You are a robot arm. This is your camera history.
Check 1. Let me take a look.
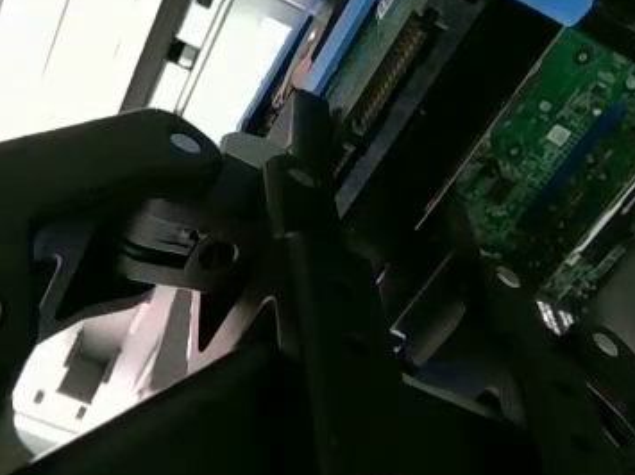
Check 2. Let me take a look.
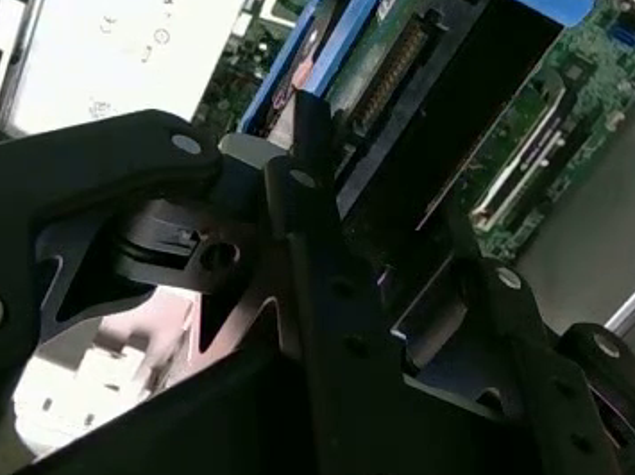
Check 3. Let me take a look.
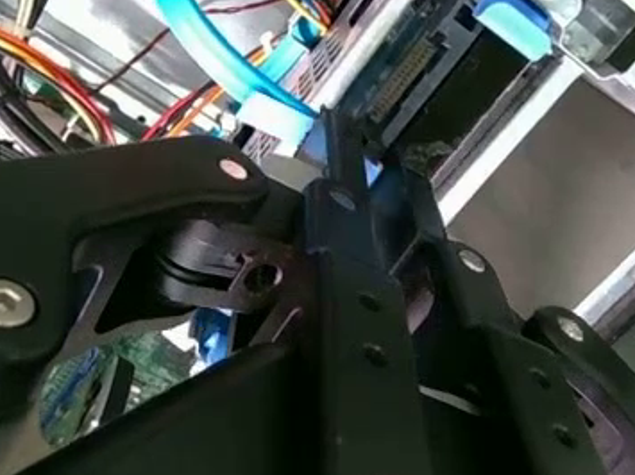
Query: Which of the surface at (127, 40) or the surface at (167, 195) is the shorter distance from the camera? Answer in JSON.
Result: {"answer": "surface at (167, 195)"}
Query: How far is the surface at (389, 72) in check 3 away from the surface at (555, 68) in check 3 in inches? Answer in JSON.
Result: {"answer_in": 1.4}
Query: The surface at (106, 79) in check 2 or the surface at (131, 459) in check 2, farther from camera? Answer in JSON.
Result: {"answer": "surface at (106, 79) in check 2"}
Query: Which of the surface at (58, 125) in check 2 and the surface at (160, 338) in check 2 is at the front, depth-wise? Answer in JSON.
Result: {"answer": "surface at (58, 125) in check 2"}
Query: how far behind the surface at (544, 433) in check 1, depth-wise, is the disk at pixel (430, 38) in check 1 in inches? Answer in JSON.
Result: {"answer_in": 1.5}
